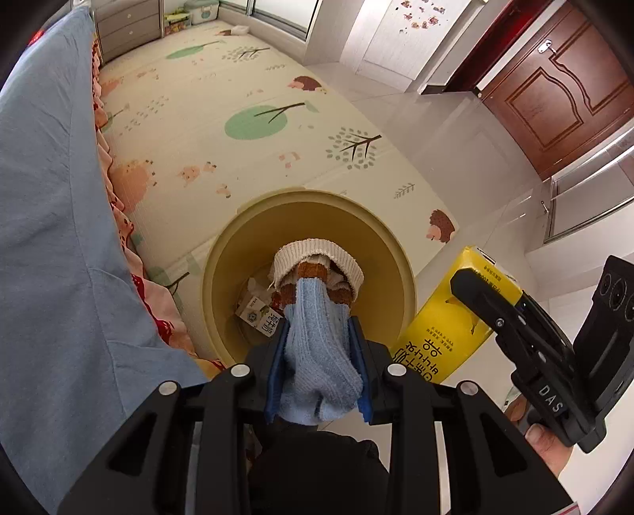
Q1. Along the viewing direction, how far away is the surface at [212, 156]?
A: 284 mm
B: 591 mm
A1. B

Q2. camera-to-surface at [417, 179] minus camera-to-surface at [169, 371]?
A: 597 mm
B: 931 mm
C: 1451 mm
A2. A

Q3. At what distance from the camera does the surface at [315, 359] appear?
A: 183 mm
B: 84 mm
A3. B

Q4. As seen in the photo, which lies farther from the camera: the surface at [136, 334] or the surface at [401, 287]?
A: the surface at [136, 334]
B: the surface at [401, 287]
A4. B

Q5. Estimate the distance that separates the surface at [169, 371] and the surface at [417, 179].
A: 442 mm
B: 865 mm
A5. B

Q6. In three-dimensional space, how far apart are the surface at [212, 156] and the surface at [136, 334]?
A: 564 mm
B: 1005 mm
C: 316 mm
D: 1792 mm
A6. A

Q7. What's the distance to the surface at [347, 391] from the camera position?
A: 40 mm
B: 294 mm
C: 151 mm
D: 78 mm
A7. D

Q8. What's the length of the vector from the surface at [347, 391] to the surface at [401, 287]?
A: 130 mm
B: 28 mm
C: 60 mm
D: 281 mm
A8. D

